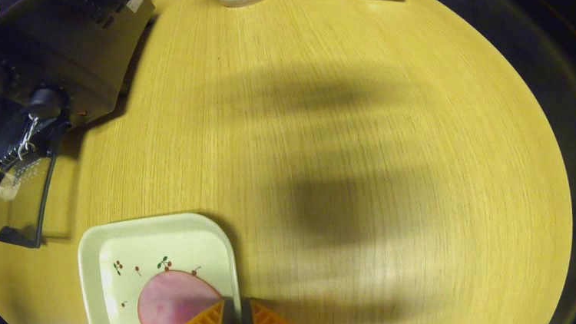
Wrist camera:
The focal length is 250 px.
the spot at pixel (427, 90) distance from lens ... 6.4 inches
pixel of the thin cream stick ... No thin cream stick in this image
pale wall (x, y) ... Not in frame
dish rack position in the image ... No dish rack in this image
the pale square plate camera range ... 5.9 inches
